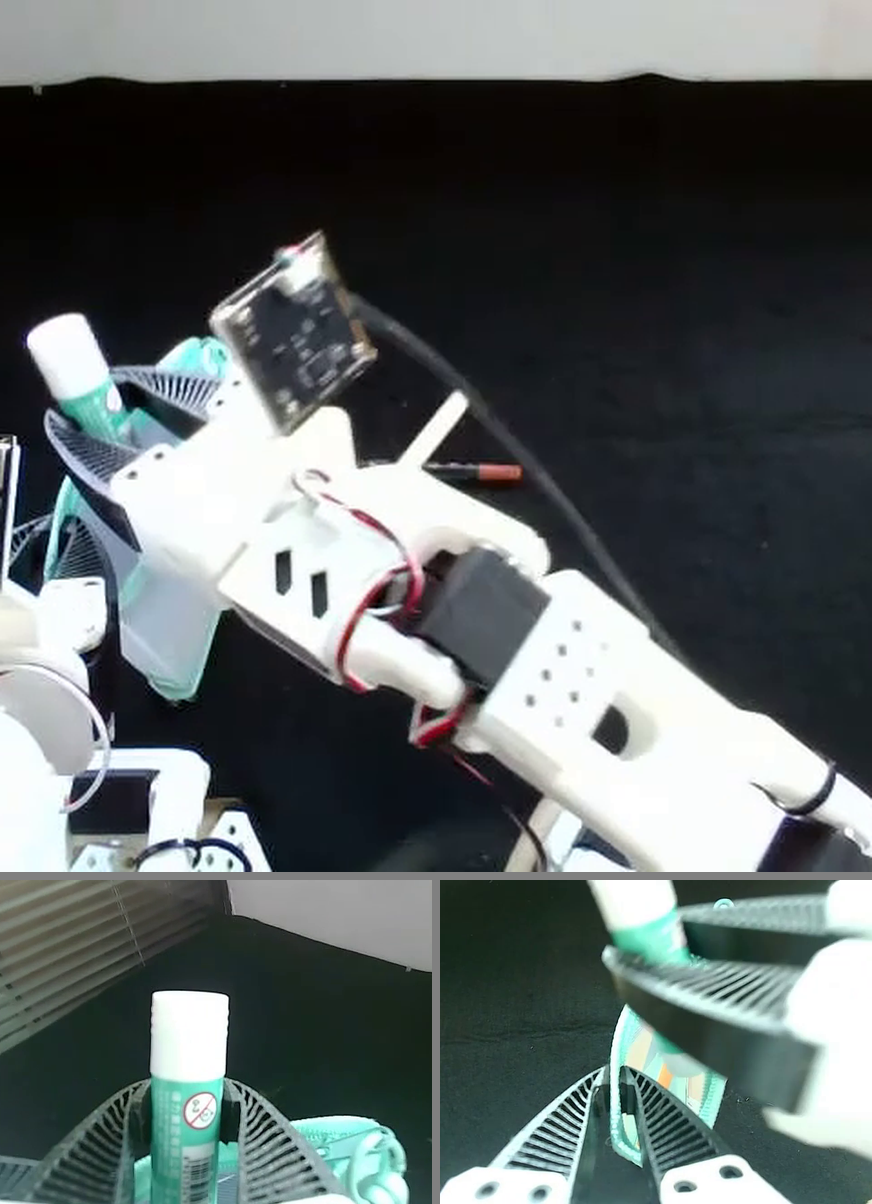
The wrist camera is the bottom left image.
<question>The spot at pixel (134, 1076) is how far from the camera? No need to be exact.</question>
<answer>roughly 48cm</answer>
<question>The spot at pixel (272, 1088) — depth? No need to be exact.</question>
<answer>roughly 43cm</answer>
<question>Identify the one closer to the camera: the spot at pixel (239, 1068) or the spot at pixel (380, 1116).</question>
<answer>the spot at pixel (380, 1116)</answer>
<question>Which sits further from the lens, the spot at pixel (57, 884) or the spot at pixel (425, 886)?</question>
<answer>the spot at pixel (57, 884)</answer>
